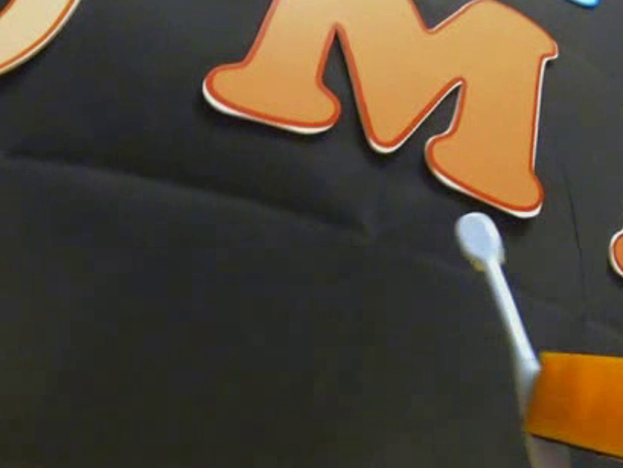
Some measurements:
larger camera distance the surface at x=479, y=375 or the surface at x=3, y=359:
surface at x=479, y=375
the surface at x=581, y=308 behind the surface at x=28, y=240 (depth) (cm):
21
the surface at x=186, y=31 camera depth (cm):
44
